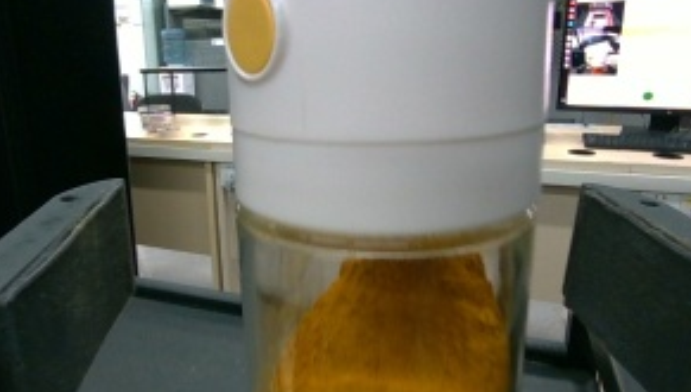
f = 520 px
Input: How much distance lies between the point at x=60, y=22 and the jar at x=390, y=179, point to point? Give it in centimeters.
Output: 143
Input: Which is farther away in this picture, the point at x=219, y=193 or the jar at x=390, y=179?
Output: point at x=219, y=193
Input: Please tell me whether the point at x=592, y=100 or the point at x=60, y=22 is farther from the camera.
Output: point at x=592, y=100
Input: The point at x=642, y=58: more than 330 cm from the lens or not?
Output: no
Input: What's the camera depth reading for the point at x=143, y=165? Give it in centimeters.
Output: 166
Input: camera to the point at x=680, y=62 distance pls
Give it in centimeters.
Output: 149
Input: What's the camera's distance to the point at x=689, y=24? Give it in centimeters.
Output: 146
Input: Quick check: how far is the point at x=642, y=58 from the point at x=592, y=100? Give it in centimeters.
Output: 17
